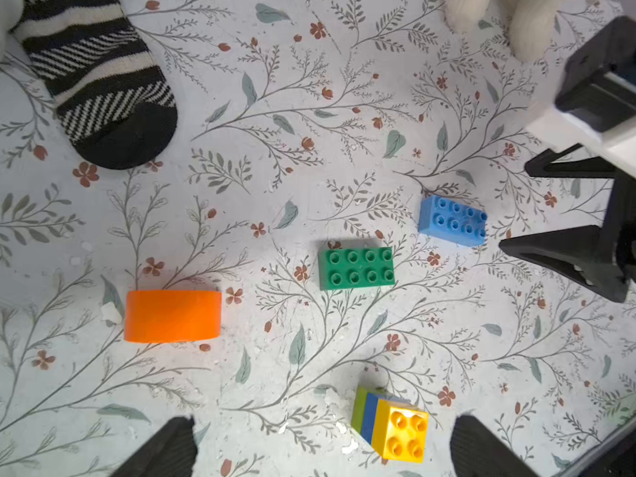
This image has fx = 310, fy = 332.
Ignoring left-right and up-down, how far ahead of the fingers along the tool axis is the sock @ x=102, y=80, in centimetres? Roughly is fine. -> 19
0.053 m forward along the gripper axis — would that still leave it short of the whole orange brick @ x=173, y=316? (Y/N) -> Y.
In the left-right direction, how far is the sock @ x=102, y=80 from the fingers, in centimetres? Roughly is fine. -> 16 to the left
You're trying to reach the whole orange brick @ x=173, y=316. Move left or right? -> left
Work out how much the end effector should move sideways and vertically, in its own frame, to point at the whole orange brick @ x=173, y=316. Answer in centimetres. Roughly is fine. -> 10 to the left, then 4 down
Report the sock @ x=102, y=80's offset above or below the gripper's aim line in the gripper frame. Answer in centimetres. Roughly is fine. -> 10 up
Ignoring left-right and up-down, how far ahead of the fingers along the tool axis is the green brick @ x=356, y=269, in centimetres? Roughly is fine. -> 17
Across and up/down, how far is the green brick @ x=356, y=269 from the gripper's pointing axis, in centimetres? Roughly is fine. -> 2 to the right, then 4 down
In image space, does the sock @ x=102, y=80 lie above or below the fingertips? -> Above.
